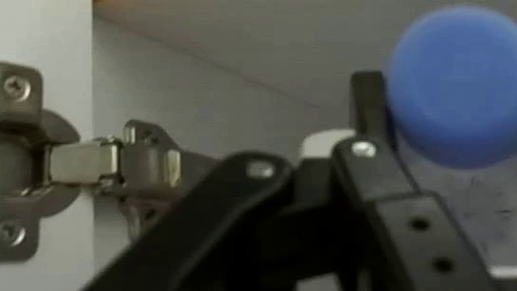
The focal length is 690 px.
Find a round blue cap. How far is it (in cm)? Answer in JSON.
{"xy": [467, 70], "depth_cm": 16.1}
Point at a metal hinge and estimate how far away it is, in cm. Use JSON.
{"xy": [37, 163], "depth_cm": 23.1}
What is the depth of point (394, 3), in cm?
30.4
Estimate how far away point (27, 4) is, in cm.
23.7
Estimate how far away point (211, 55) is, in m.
0.335
